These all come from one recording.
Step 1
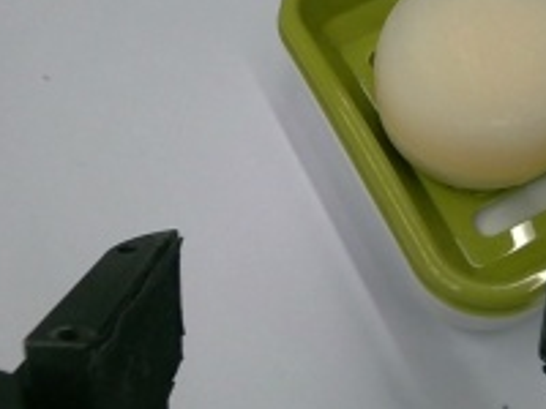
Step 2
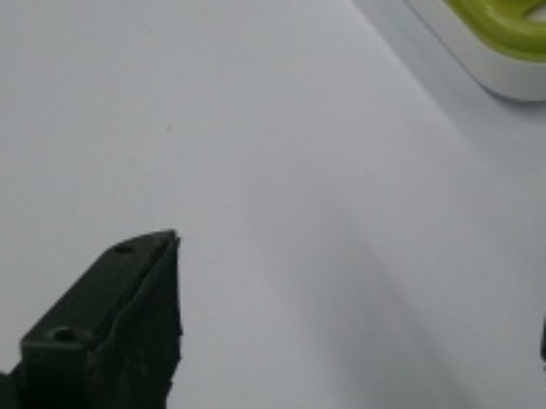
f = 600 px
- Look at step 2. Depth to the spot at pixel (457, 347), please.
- 0.160 m
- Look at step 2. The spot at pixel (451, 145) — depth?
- 0.188 m
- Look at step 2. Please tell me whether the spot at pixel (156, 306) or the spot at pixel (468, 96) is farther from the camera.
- The spot at pixel (468, 96)
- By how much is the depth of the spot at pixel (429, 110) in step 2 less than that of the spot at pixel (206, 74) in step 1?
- 0.040 m
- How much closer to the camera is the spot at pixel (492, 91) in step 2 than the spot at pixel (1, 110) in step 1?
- 0.057 m
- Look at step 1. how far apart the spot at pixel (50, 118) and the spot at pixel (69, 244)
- 0.056 m
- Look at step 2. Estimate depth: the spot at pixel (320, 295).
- 0.178 m
